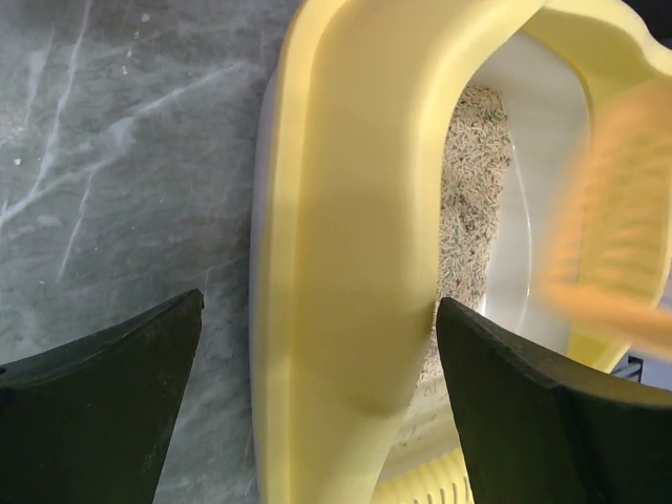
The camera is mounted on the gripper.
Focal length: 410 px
* **the litter box seen at (368, 84) left-right relation to gripper:** right
* **forward gripper travel left to the litter box seen at (368, 84):** 6.1 cm
